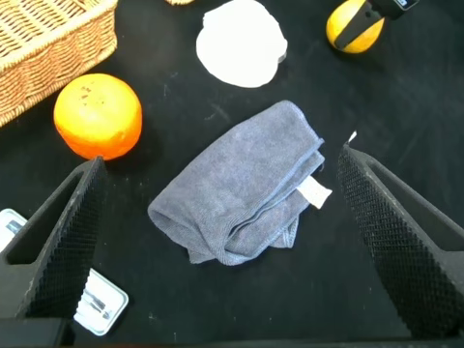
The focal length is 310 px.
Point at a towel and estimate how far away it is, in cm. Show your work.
Location: (243, 193)
Opposite edges: (209, 146), (293, 242)
Apparent size = √((293 - 209)² + (242 - 146)²) = 128 px
Real size ≈ 12.0 cm
Distance = focal length · real size / apparent size = 310 · 12.0 / 128 = 29.1 cm
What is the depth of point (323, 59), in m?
0.412
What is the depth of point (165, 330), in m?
0.249
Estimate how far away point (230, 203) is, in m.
0.278
